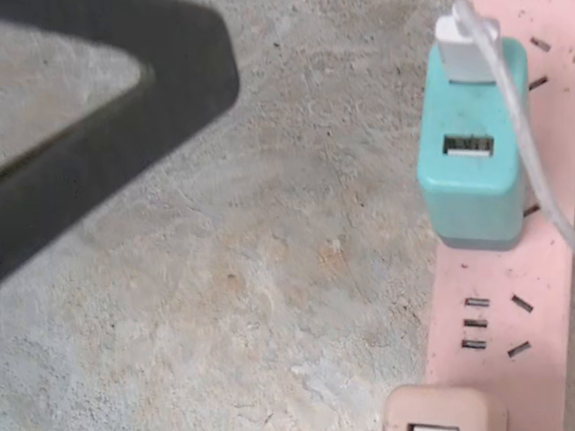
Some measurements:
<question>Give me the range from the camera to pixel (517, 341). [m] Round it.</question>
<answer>0.18 m</answer>
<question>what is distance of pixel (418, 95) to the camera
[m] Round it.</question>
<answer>0.24 m</answer>
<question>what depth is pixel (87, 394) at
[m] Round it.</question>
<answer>0.26 m</answer>
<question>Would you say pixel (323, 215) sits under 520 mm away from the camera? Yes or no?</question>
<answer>yes</answer>
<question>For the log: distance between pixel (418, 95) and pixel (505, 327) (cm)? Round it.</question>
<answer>10 cm</answer>
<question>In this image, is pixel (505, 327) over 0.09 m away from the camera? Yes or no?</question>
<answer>yes</answer>
